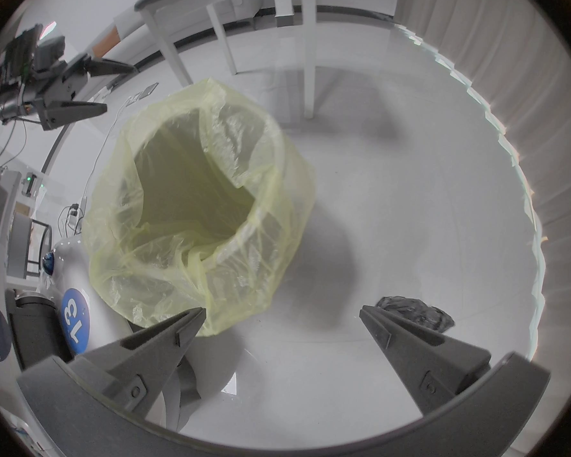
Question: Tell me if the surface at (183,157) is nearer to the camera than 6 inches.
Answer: No.

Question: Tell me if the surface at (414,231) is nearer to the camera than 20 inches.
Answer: Yes.

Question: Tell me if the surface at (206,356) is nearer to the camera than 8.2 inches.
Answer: No.

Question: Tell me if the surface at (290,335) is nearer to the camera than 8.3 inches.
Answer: No.

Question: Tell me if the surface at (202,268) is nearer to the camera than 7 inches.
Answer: Yes.

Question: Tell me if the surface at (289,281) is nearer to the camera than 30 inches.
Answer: Yes.

